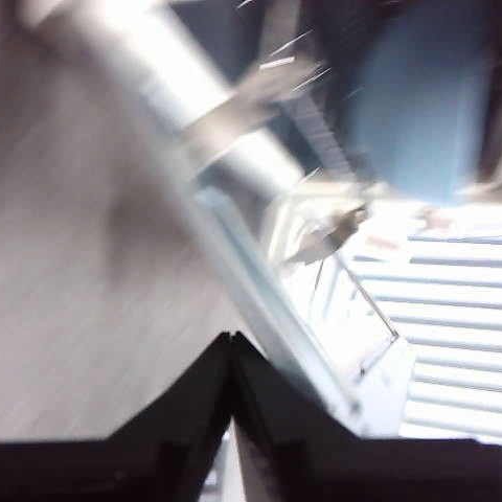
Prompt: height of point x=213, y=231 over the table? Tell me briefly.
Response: Measured up from the table, point x=213, y=231 is at 0.089 meters.

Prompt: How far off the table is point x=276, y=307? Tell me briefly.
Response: Point x=276, y=307 is 0.113 meters above the table.

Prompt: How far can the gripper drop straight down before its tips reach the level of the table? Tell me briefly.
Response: The fingertips are 0.110 meters off the table.

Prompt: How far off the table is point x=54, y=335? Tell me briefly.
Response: Point x=54, y=335 is 0.000 meters above the table.

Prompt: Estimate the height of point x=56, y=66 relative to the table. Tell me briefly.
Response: Measured up from the table, point x=56, y=66 is at 0.000 meters.

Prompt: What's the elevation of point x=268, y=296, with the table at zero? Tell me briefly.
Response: Point x=268, y=296 is 0.111 meters above the table.

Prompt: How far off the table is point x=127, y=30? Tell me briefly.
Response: Measured up from the table, point x=127, y=30 is at 0.043 meters.

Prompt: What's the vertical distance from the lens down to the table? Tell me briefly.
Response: The lens's height over the table is 0.157 meters.

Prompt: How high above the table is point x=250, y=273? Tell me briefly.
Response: Point x=250, y=273 is 0.104 meters above the table.

